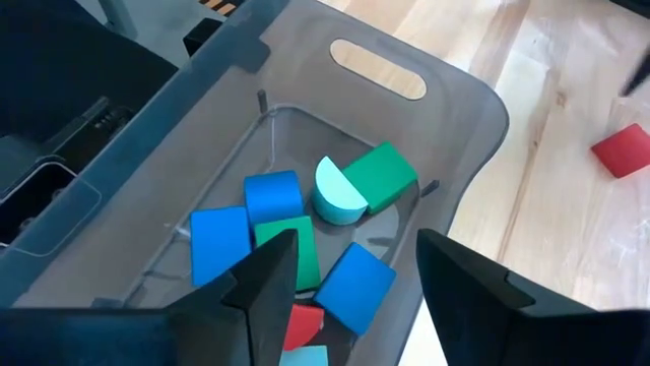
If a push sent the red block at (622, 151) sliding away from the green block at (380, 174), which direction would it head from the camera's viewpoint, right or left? Right.
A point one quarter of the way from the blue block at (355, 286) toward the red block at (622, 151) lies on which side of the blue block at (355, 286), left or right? Right.
